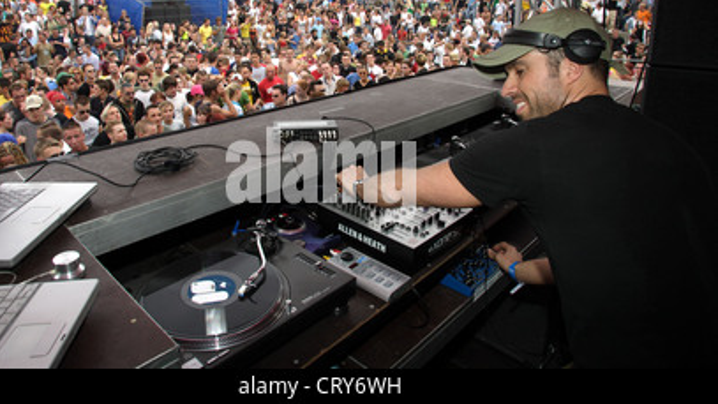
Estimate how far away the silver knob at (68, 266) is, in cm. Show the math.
Edge pixels: (52, 264), (85, 265)
Real span ≈ 7.4 cm
Span in the image = sqrt((85 - 52)^2 + (265 - 264)^2) = 33 px
Focal length ≈ 510 px
Distance = focal length * real span / span in the image = 510 * 7.4 / 33 = 114.4 cm
